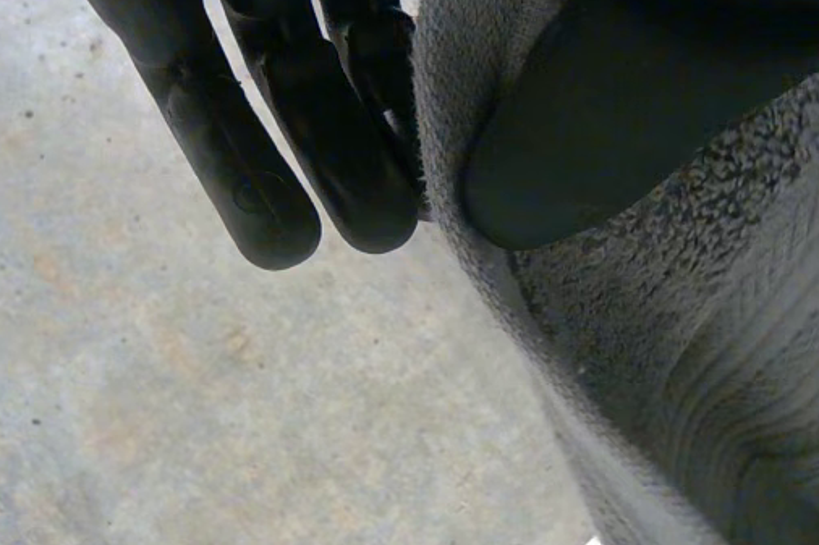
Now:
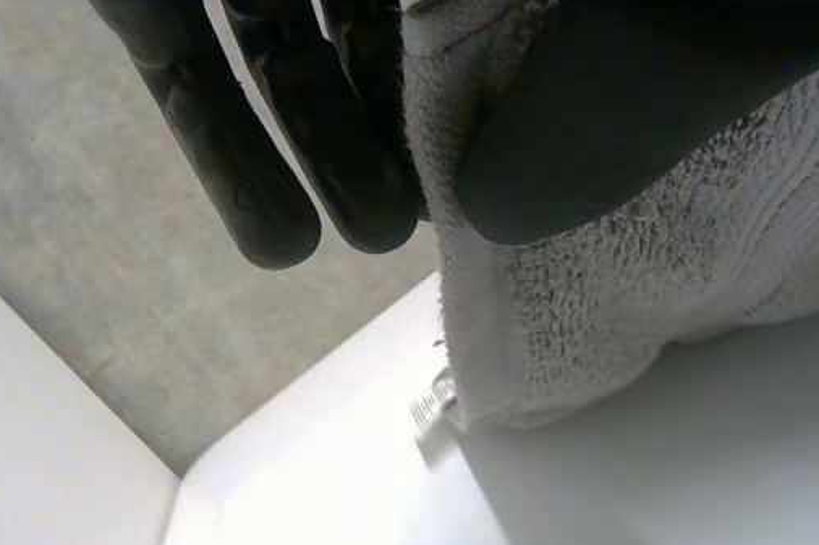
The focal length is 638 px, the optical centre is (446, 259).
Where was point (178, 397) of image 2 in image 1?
out of view
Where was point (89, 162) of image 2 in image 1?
[161, 541]
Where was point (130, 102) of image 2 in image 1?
[202, 476]
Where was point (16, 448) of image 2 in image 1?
out of view
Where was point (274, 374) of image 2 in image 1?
out of view
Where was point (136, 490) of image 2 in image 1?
out of view
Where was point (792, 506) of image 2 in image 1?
out of view
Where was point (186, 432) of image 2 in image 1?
out of view
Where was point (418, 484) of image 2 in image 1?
out of view
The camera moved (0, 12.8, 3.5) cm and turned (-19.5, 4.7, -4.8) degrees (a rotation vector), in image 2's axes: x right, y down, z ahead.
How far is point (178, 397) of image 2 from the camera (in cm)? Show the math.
Same point in image 1: out of view, so can't triangulate
Estimated depth ≈ 66.7 cm
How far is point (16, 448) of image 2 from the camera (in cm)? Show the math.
Same point in image 1: out of view, so can't triangulate
Estimated depth ≈ 47.3 cm
